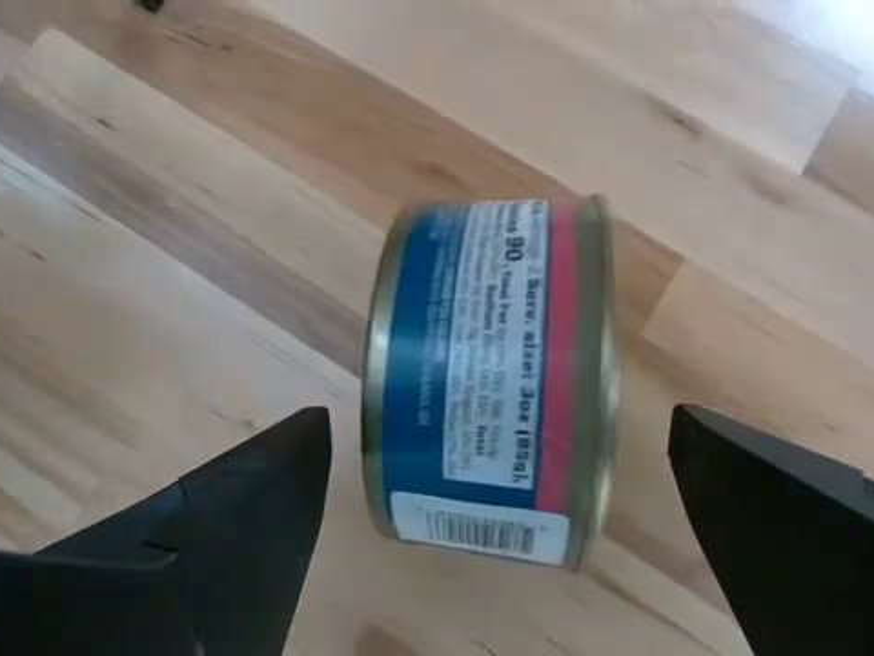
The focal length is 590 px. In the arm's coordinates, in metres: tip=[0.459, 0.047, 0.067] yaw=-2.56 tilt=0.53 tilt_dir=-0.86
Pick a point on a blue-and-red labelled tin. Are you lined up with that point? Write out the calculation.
Blue-and-red labelled tin: at (490, 372)
Spot straight below the gripper: (510, 428)
Offset right in the picture ≈ -0.003 m
Offset up in the picture ≈ 0.009 m
Picture right, in the arm's axes = (cos(yaw), sin(yaw)) = (cos(-2.56), sin(-2.56)) = (-0.836, -0.549)
Picture up, in the arm's axes = (-sin(yaw), cos(yaw)) = (0.549, -0.836)
Move = offset right × picture right + offset up × picture up = -0.003 × (-0.836, -0.549) + 0.009 × (0.549, -0.836) = (0.007, -0.006) m
Goal = tip + move = (0.459, 0.047) + (0.007, -0.006) = (0.466, 0.041) m
Distance to move = √(0.007² + (-0.006)²) = 0.009 m
Lined up (within 0.02 m)? 0.009 < 0.02, so yes
